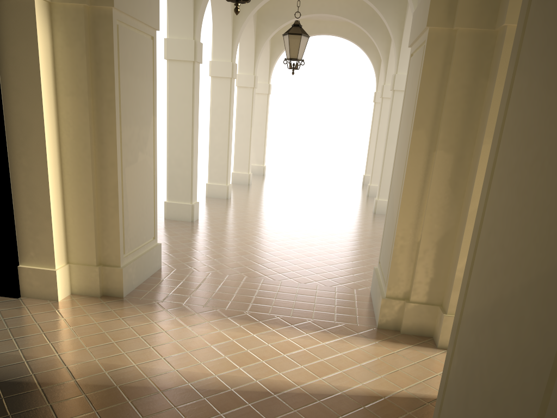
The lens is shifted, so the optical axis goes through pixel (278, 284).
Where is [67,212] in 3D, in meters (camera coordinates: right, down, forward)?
(-2.78, -0.95, 6.27)

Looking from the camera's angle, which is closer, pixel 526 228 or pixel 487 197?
pixel 526 228

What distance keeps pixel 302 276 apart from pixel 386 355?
114 inches

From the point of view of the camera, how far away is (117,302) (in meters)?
6.45

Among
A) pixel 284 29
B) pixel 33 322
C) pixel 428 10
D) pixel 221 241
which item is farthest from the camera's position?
pixel 284 29

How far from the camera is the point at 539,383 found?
5.81 feet

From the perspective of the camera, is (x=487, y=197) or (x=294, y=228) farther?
(x=294, y=228)

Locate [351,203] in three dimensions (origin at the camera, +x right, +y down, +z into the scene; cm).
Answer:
(250, -281, 1639)

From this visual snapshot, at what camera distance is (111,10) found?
218 inches

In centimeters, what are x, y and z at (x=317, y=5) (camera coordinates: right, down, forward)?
(138, -975, 1661)

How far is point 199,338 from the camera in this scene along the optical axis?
560 cm

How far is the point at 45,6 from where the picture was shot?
5421mm

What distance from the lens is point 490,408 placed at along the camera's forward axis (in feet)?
7.28

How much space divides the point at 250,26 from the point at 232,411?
1600cm

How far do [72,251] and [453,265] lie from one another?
4948mm

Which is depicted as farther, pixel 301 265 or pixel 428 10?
pixel 301 265

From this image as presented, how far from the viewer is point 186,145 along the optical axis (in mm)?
11050

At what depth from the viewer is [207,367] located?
4.99 metres

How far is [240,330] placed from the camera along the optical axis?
590 centimetres

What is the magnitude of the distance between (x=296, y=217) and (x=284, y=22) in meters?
8.39

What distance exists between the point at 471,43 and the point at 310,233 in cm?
660

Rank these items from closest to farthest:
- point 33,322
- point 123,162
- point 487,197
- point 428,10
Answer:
point 487,197, point 428,10, point 33,322, point 123,162

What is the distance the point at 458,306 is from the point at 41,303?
17.5 feet
